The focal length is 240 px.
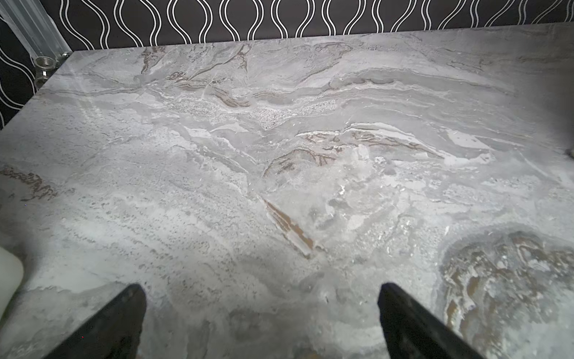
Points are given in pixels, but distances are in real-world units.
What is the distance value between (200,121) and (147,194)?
0.087 meters

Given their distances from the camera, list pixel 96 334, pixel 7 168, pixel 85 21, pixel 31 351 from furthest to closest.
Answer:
pixel 85 21 > pixel 7 168 > pixel 31 351 > pixel 96 334

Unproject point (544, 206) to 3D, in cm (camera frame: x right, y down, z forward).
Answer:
(19.0, 1.7, 20.3)

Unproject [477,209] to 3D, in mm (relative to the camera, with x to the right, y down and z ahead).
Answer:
(140, 19, 198)

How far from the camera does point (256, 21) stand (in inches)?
14.24

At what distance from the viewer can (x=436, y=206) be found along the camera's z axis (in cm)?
19.7

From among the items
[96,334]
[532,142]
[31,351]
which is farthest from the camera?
[532,142]

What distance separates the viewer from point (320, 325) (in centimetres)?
14.9

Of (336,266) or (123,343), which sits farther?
(336,266)

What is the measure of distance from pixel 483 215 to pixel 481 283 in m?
0.050

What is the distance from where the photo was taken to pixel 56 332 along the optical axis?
0.135m

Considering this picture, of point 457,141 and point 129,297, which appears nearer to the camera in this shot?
point 129,297

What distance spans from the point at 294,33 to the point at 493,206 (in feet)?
1.093

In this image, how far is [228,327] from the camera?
0.475 feet

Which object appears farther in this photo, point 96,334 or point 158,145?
point 158,145

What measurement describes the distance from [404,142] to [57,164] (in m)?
0.316

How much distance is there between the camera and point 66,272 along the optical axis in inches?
6.01

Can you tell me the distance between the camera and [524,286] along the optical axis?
0.555 ft

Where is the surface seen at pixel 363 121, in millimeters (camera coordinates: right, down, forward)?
(75, -55, 247)

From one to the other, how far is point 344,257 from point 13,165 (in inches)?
11.39

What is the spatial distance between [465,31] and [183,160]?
0.433 m

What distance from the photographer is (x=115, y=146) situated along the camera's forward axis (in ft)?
0.702

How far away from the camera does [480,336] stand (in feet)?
0.501
